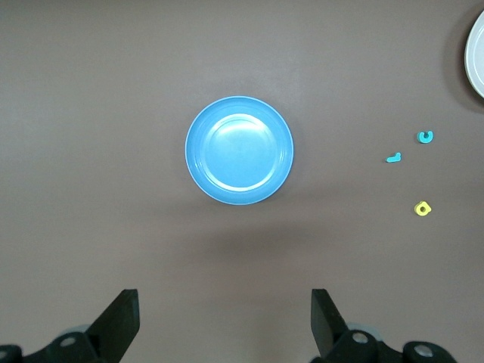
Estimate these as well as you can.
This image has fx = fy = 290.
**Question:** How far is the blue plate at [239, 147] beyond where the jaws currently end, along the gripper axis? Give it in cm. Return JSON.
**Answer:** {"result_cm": 39.5}

